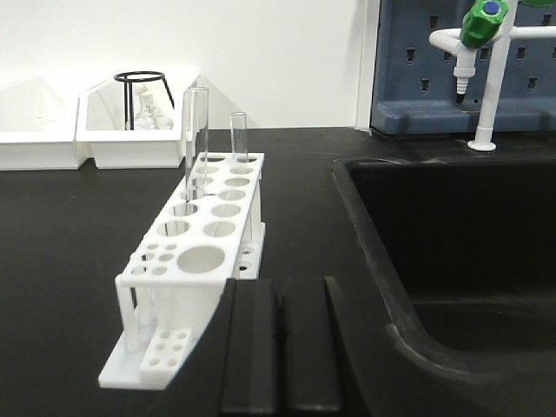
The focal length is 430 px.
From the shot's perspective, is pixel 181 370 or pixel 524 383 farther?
pixel 524 383

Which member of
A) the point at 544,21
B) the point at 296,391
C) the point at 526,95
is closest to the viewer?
the point at 296,391

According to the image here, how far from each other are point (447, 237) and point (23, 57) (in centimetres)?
83.1

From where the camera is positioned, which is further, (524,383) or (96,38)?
(96,38)

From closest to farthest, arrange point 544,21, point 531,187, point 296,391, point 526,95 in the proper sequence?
point 296,391 < point 531,187 < point 544,21 < point 526,95

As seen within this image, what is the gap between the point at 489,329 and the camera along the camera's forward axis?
68.8 centimetres

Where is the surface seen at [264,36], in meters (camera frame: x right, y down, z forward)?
(-0.024, -0.293, 0.801)

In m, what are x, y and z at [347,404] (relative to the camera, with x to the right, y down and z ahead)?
(0.012, 0.036, 0.075)

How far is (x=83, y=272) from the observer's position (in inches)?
16.90

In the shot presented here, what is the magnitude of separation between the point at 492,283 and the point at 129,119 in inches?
26.76

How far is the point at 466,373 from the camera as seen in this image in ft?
1.016

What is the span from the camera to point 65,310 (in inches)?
14.86

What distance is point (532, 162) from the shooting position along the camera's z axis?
2.242 ft

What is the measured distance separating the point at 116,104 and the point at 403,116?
50.7cm

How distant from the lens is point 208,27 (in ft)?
2.596

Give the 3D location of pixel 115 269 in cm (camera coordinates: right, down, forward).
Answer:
(-16.2, 7.6, 43.1)

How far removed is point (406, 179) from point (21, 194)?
1.856ft

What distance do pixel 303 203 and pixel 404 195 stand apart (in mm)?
216

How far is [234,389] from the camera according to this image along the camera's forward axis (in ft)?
0.241

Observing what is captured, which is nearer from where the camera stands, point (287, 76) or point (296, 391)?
point (296, 391)

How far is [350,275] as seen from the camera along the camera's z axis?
419mm

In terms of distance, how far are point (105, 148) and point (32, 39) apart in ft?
1.030

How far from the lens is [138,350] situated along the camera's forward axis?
1.040 ft
